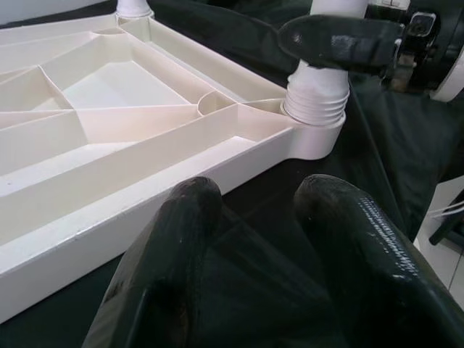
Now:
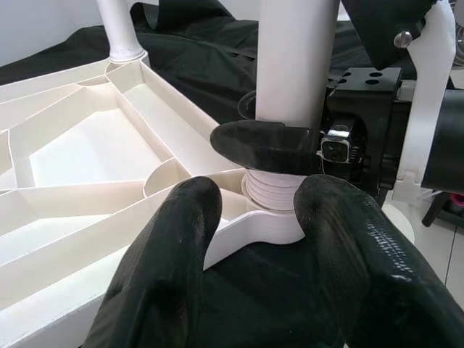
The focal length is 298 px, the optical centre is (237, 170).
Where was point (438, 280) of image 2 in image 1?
on the gripper
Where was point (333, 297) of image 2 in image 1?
on the gripper
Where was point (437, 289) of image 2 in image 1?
on the gripper
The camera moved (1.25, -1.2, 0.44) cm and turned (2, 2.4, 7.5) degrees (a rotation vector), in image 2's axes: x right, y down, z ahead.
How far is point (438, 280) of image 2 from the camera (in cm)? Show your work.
Same point in image 1: it moves with the camera, so can't triangulate
Depth by eye: about 5.5 cm
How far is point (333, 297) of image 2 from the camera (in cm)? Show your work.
Same point in image 1: it moves with the camera, so can't triangulate
Depth by eye: about 6.7 cm
